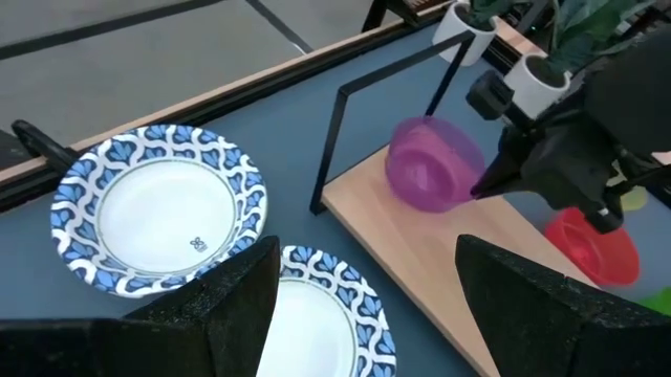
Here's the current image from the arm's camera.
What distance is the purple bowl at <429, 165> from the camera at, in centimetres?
38.2 centimeters.
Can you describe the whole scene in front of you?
Two white plates with blue patterned rims are on the left, and a light wooden board with a black metal handle-like frame is near the middle. A second black robot gripper on the right is at a purple bowl over the board, with a red bowl beyond it. Potted plants stand near the top right, and my own dark gripper fingers show at the bottom.
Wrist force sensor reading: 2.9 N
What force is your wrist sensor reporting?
2.9 N
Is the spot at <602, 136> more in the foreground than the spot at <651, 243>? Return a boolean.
True
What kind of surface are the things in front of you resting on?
They are on a blue-grey tabletop with a light wooden edge.
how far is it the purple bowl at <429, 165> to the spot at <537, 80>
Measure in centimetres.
34.2 centimeters.
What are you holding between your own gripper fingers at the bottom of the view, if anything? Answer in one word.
Nothing
